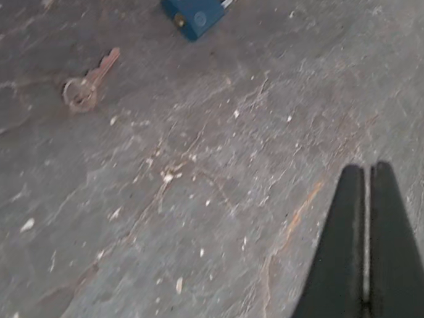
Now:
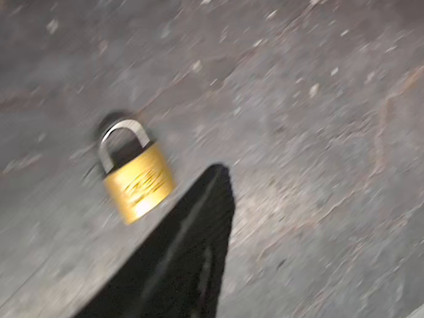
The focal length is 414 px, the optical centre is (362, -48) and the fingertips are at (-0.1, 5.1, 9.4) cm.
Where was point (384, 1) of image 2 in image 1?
[248, 151]
